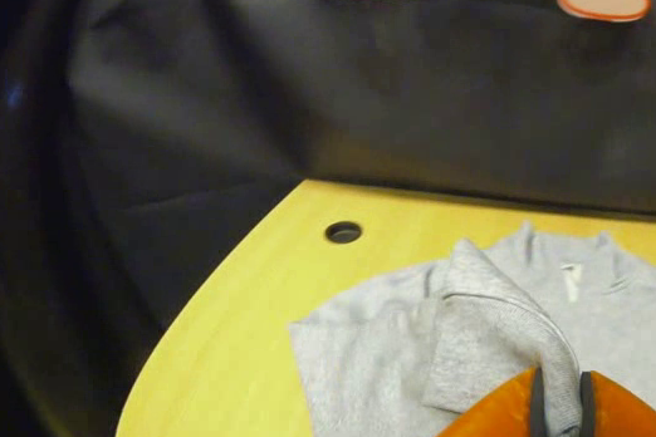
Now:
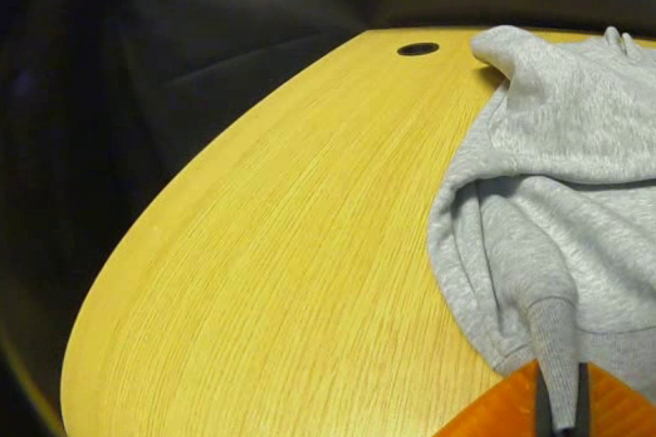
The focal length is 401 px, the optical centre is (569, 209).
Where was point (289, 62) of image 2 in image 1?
[236, 206]
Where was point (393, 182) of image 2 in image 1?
[304, 427]
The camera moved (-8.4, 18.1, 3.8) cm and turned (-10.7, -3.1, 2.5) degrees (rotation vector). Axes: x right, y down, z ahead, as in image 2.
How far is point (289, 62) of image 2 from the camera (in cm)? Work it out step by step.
Same point in image 1: (236, 206)
Lens distortion: too large to triangulate
Depth ≈ 46.4 cm
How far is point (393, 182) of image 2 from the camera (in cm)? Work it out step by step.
Same point in image 1: (304, 427)
Lens distortion: too large to triangulate
Depth ≈ 23.1 cm
